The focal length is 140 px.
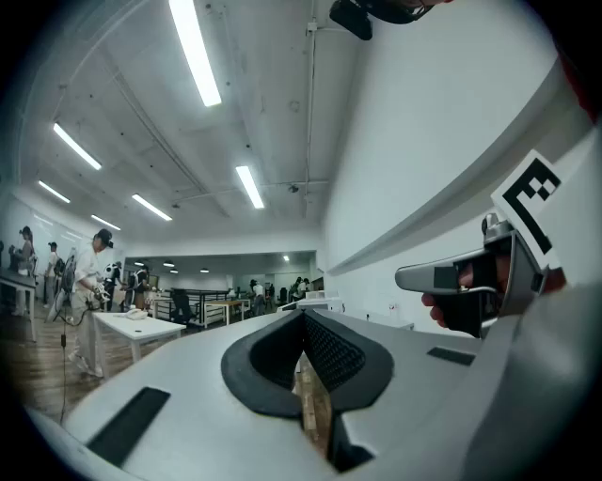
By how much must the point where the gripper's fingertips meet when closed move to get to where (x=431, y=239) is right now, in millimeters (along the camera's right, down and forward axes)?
(823, -51, 625)

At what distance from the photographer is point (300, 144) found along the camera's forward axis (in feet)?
6.812

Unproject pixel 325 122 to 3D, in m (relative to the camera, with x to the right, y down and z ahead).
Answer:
(0.319, -1.597, 1.616)

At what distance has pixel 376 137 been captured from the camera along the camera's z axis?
3.151 ft

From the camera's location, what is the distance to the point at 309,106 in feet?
4.177

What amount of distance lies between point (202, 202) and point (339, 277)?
4125 millimetres

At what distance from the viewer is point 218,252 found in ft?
12.437

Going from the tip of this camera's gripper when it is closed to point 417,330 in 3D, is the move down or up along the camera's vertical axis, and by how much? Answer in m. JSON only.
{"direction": "down", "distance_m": 0.639}

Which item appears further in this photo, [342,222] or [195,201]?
[195,201]

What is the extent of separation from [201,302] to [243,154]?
3.994 metres

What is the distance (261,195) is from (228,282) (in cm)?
369.9

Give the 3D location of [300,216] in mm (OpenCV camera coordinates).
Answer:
(-62, -662, 4182)

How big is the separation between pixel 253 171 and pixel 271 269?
3.831 metres

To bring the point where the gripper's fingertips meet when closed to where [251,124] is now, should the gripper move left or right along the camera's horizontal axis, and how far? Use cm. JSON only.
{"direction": "left", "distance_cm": 71.6}

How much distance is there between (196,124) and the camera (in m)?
1.510

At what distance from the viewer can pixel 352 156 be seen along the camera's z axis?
1492 millimetres

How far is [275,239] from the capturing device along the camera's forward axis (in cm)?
395.3

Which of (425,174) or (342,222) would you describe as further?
(342,222)

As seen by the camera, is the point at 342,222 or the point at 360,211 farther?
the point at 342,222

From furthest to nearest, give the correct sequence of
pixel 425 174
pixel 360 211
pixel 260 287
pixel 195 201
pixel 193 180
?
pixel 260 287 → pixel 195 201 → pixel 193 180 → pixel 360 211 → pixel 425 174

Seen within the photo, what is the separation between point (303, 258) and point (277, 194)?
315.2cm

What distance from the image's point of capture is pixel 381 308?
132.1 cm

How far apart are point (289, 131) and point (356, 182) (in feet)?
4.344

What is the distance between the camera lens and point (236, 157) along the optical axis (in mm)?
2286

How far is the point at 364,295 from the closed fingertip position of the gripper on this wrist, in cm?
197.8

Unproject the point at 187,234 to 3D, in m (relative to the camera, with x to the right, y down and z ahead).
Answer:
(-3.789, -0.143, 3.941)

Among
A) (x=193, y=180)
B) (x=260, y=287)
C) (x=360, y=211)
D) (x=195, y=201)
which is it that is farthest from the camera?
(x=260, y=287)
